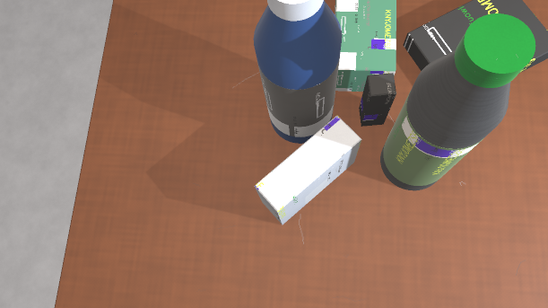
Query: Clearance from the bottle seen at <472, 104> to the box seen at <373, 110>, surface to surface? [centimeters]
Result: 1.3 cm
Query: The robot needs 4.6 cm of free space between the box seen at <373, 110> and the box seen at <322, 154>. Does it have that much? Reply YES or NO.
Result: NO
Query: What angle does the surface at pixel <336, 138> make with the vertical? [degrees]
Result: 90 deg
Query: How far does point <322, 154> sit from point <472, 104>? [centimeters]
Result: 10.9 cm
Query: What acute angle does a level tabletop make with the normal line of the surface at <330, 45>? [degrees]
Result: 24 deg
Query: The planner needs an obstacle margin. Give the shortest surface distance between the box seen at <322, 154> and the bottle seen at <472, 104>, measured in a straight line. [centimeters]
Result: 2.1 cm
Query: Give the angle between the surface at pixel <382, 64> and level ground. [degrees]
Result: 0 deg
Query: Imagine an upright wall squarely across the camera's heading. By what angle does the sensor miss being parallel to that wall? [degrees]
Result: 70 deg
